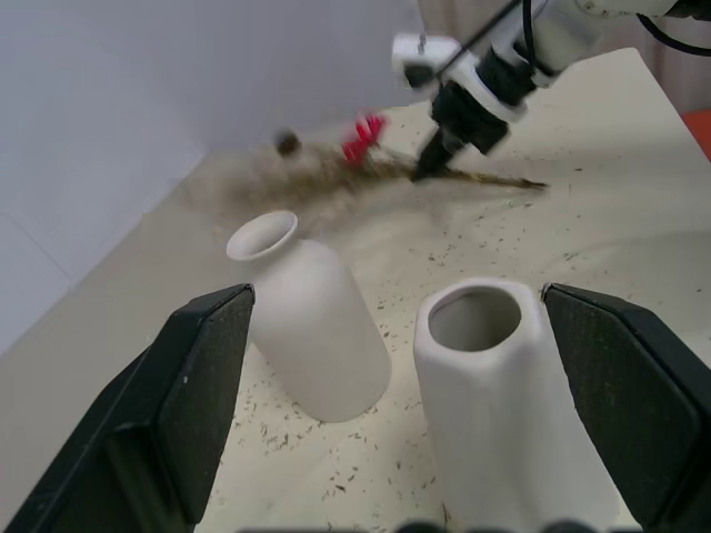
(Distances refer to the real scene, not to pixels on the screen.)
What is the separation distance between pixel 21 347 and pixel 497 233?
0.604m

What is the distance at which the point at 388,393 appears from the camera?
12.16 inches

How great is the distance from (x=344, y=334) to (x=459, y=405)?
137 millimetres

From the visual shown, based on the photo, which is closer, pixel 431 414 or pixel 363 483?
pixel 431 414

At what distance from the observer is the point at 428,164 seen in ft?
1.437

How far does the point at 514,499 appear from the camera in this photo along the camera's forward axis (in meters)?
0.156

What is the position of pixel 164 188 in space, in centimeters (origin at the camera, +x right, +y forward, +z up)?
(-35.1, 80.9, 15.2)

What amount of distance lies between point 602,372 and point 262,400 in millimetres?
305

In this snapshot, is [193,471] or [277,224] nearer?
[193,471]

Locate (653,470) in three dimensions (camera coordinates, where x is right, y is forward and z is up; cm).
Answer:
(4.6, 6.6, -3.1)

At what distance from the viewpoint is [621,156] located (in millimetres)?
419

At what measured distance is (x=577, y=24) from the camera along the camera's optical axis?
0.979 feet

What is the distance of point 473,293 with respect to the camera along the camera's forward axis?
0.156m

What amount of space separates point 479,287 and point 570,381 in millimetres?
63

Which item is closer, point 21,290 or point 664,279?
point 664,279

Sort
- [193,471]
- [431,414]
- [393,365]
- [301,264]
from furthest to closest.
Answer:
[393,365], [301,264], [431,414], [193,471]

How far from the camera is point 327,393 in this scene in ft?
0.946

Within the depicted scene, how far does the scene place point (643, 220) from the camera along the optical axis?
34.4cm

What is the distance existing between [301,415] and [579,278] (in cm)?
23.0

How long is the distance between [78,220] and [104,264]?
77mm

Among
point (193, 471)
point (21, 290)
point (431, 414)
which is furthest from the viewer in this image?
point (21, 290)

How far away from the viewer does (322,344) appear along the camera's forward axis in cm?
26.4

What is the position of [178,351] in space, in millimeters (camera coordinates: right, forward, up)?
(-28, 70, -13)
